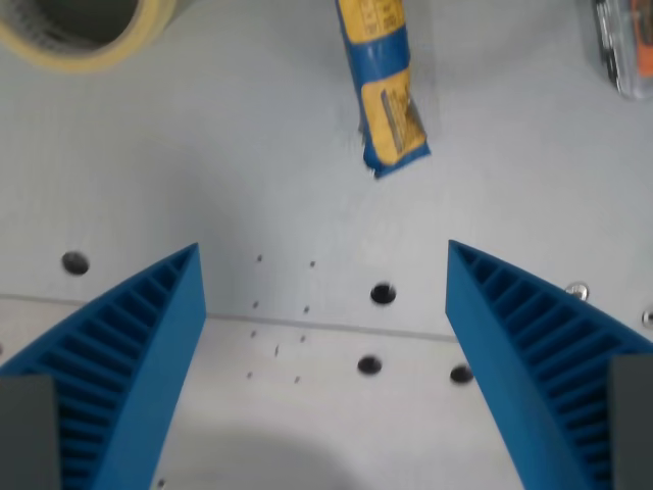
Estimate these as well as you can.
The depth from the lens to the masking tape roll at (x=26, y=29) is 32.1 centimetres.
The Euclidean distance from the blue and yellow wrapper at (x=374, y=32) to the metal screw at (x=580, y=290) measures 23.5 centimetres.
